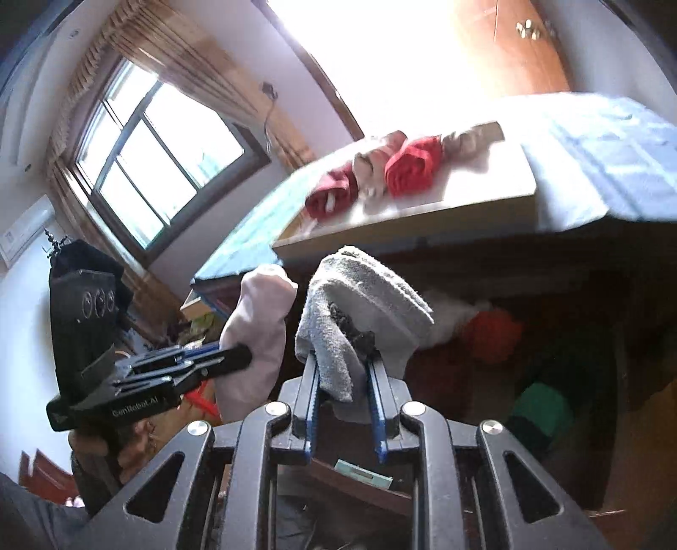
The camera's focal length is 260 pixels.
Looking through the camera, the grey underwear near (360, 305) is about 4.3 inches away.
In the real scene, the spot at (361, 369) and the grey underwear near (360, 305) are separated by 1.1 inches, point to point.
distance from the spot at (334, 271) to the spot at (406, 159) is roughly 8.4 inches
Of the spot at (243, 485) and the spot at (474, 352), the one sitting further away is the spot at (474, 352).
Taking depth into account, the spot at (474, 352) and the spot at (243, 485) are 10.8 inches apart.
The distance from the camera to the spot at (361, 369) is 4.2 inches.
